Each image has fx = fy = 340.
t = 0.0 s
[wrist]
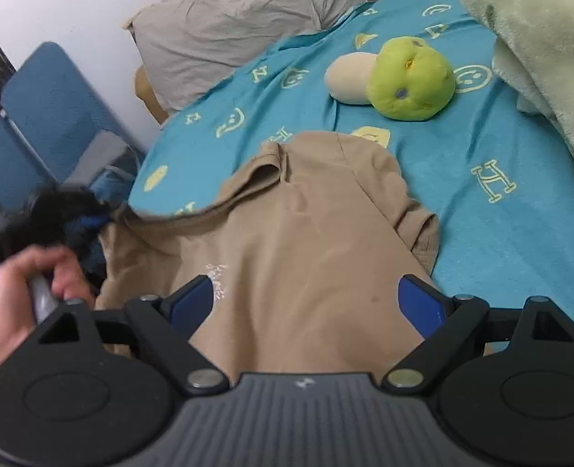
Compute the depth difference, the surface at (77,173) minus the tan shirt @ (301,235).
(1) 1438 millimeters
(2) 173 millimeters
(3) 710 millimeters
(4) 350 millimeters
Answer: (3)
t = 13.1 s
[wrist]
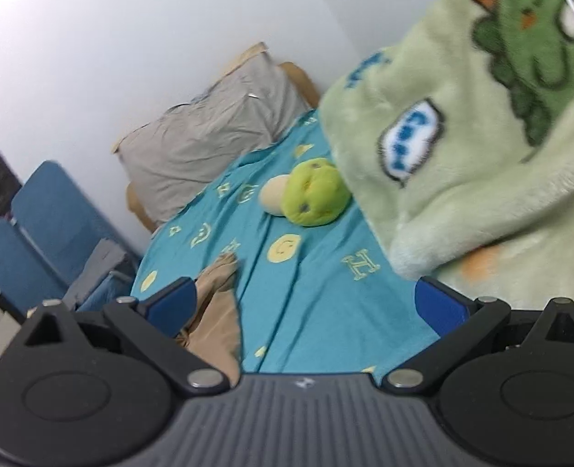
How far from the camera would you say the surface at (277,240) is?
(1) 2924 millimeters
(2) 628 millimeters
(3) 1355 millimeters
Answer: (2)
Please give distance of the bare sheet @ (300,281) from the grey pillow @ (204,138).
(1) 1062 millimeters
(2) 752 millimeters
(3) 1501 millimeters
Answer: (2)
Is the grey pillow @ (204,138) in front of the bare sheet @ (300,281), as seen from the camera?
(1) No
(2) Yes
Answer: (1)
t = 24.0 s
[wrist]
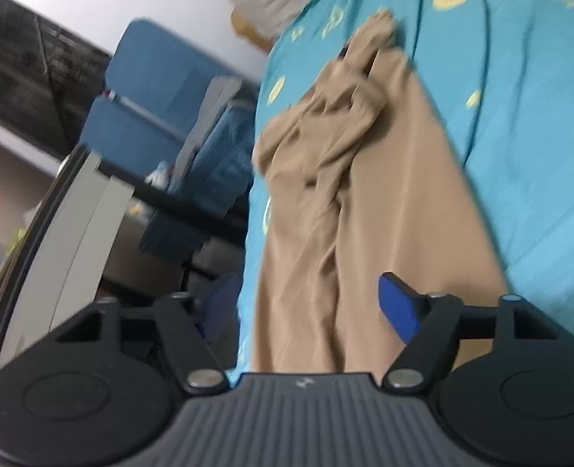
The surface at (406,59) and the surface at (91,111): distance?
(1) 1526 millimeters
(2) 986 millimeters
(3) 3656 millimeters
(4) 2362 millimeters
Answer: (1)
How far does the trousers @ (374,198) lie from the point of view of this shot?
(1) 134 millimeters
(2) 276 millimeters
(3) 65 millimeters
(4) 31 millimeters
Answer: (2)
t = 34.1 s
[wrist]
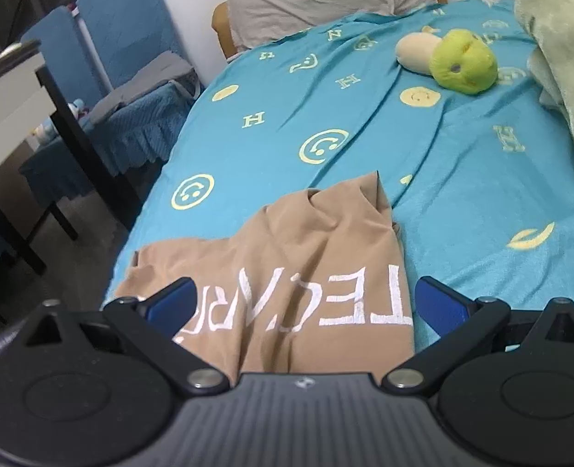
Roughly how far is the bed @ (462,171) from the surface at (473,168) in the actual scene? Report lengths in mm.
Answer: 16 millimeters
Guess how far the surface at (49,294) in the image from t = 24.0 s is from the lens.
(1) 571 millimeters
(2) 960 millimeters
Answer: (1)
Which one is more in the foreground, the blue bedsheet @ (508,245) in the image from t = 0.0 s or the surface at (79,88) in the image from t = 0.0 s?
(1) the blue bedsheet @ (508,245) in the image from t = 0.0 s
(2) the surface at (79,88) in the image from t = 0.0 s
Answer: (1)
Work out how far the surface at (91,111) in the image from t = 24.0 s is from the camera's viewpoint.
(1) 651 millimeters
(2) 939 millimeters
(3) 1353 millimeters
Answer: (3)
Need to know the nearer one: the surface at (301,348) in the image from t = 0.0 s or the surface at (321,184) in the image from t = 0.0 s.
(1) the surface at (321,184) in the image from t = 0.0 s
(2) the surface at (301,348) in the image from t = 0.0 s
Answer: (2)
